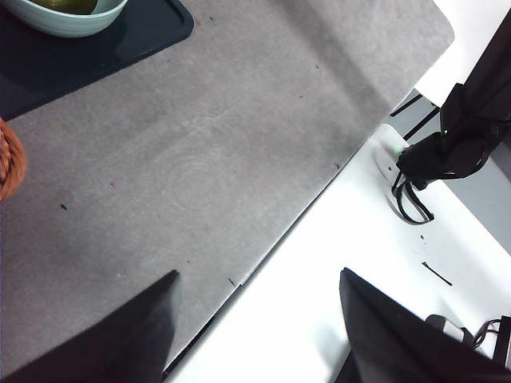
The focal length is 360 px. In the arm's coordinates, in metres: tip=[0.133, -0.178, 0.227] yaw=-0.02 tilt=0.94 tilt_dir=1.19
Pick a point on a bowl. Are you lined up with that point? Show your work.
Bowl: pixel (64, 20)
Going straight down, the gripper lands at: (148, 344)
Offset right in the picture ≈ -0.120 m
Offset up in the picture ≈ 0.254 m
Picture right, in the arm's axes = (cos(yaw), sin(yaw)) = (cos(-0.02), sin(-0.02)) = (1.000, -0.020)
Picture up, in the arm's axes = (-sin(yaw), cos(yaw)) = (0.020, 1.000)
Move = offset right · picture right + offset up · picture up = -0.120 · (1.000, -0.020) + 0.254 · (0.020, 1.000) = (-0.115, 0.256) m
New position = tip + move = (0.133, -0.178) + (-0.115, 0.256) = (0.018, 0.078) m
Distance to move = √((-0.115)² + 0.256²) = 0.281 m
Lined up (within 0.02 m)? 0.281 ≥ 0.02, so no
